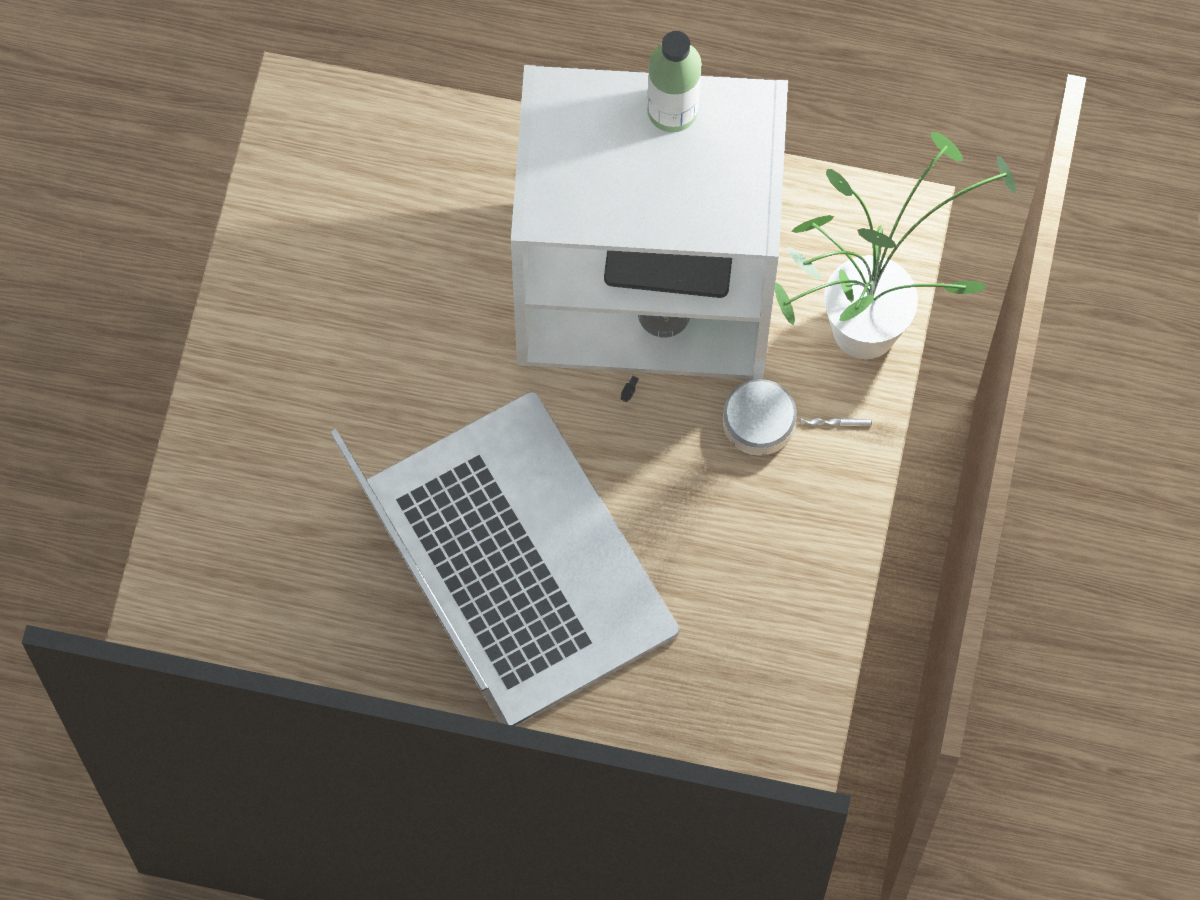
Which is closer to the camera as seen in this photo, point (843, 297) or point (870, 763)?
point (843, 297)

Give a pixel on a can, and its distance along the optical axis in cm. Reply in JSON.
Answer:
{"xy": [759, 417], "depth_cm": 427.7}

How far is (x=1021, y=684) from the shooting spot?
4.918 metres

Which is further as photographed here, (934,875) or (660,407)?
(934,875)

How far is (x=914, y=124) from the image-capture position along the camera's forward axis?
5.189 meters

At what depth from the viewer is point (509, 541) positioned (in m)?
4.248

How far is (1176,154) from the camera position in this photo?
5.175 meters

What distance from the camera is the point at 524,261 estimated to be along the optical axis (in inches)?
160.31

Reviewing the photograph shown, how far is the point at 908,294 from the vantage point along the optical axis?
4261 millimetres

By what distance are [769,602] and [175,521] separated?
69.3 centimetres

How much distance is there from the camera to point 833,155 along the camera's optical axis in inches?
203.65

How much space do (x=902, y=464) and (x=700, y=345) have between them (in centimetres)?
76.3

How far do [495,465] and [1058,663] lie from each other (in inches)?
39.93

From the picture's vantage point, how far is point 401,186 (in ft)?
14.468

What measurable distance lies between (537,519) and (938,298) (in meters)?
1.042

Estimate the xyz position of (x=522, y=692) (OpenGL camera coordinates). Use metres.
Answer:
(-0.088, -0.275, -4.190)

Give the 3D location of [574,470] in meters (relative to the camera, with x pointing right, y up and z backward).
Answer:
(-0.030, -0.024, -4.279)

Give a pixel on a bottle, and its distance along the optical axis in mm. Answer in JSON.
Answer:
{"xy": [674, 83], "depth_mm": 3907}

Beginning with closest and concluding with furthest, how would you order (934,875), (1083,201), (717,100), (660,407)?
(717,100) < (660,407) < (934,875) < (1083,201)
